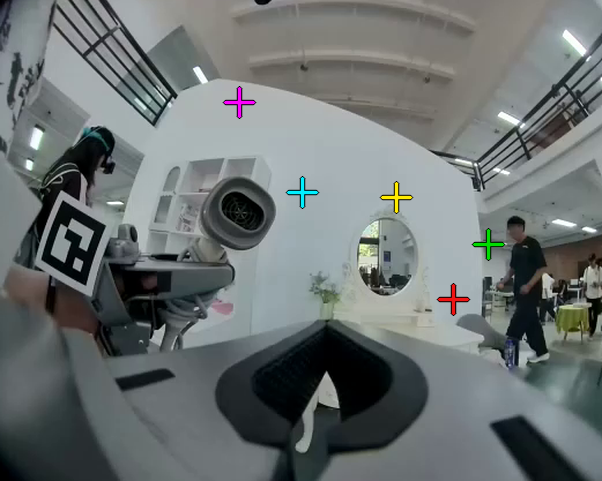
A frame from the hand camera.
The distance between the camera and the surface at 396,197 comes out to 117.8 centimeters.
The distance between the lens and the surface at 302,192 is 132.8 centimeters.
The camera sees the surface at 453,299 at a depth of 99.7 centimeters.
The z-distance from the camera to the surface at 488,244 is 261.1 centimeters.
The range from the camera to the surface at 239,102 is 163.4 centimeters.
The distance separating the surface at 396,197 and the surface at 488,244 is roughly 371.5 centimeters.
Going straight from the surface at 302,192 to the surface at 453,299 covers 143.7 centimeters.
